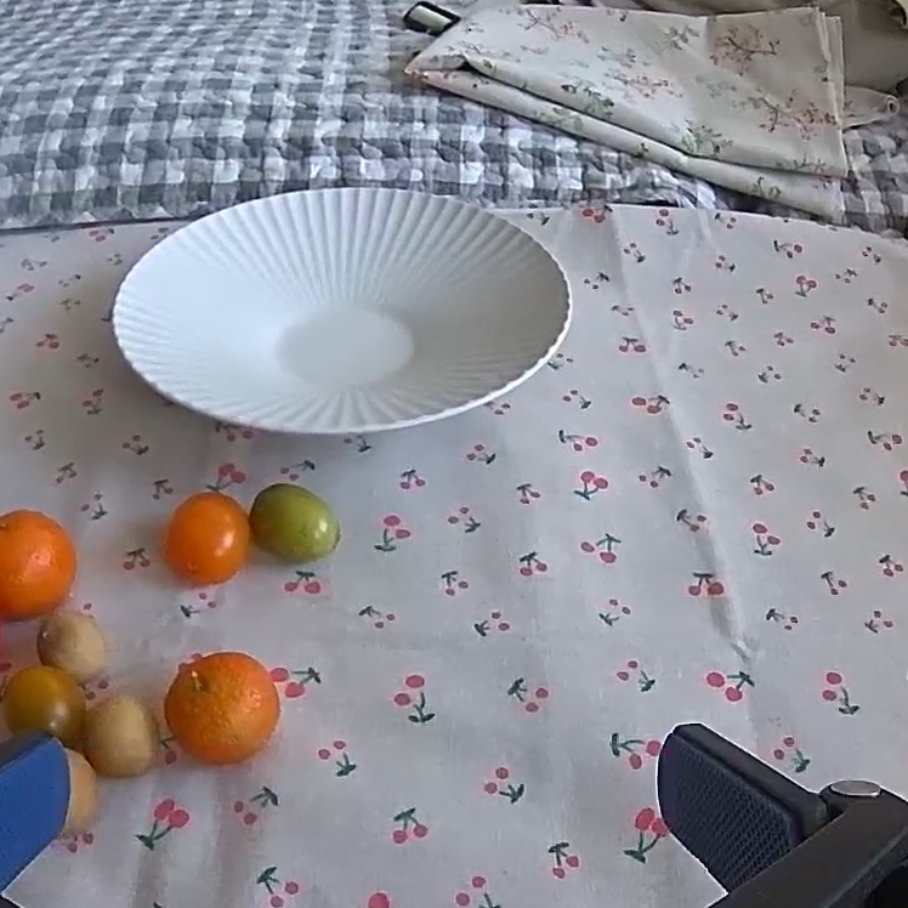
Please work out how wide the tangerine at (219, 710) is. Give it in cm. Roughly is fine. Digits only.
4
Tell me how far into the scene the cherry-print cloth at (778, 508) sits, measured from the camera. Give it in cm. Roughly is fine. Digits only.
36
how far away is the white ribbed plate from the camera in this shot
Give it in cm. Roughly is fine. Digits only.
46
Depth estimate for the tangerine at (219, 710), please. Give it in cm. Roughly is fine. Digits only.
27
